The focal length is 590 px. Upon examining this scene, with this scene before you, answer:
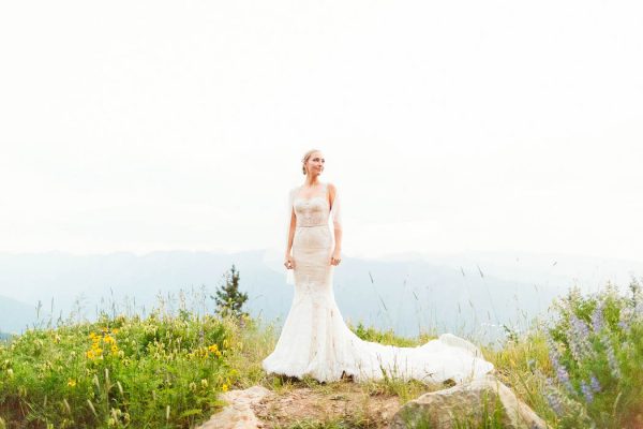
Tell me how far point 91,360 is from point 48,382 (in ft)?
1.60

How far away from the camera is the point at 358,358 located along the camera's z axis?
8359 millimetres

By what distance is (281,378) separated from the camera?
834 cm

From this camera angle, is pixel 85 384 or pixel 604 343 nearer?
pixel 604 343

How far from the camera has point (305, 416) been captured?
642 cm

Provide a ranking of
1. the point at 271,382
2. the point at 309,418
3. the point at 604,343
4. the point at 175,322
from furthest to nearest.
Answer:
the point at 175,322 > the point at 271,382 > the point at 309,418 > the point at 604,343

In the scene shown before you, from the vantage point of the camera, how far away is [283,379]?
8.32m

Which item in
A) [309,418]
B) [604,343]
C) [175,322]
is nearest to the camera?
[604,343]

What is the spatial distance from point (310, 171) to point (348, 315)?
169 inches

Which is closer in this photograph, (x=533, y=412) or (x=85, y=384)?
(x=533, y=412)

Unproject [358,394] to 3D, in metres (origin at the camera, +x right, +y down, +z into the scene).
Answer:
(0.45, 2.20, 7.18)

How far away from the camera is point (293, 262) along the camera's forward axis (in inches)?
350

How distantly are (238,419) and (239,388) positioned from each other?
6.56ft

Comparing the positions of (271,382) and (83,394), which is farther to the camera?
(271,382)

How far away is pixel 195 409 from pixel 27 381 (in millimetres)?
2191

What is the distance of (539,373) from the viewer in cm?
583

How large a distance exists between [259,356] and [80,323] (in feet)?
12.5

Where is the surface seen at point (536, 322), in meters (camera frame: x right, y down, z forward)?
(3.47, 1.74, 9.48)

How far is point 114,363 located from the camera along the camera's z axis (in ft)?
21.6

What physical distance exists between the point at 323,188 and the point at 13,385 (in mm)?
4776

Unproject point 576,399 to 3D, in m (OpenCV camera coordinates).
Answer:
(2.05, 1.49, 4.73)

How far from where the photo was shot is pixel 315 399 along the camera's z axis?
7117 millimetres

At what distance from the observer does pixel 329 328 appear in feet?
28.0
